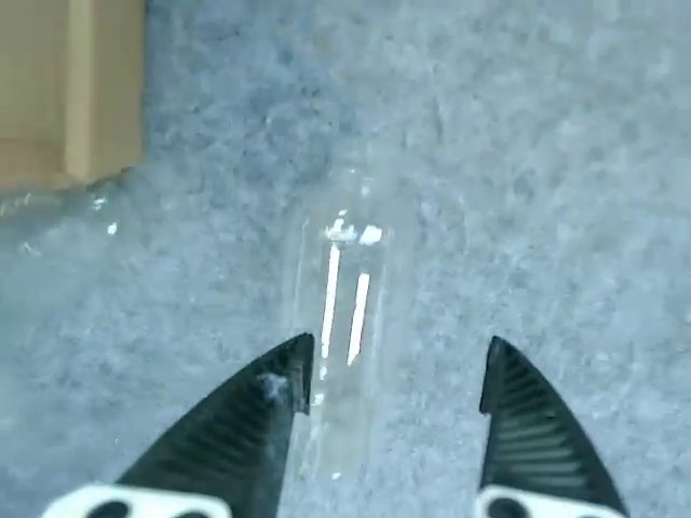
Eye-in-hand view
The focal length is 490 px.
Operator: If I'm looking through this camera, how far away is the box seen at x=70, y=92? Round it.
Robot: 12 cm or so.
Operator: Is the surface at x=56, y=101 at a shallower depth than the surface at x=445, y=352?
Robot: yes
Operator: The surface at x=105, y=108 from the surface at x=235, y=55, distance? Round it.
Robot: It's about 5 cm.
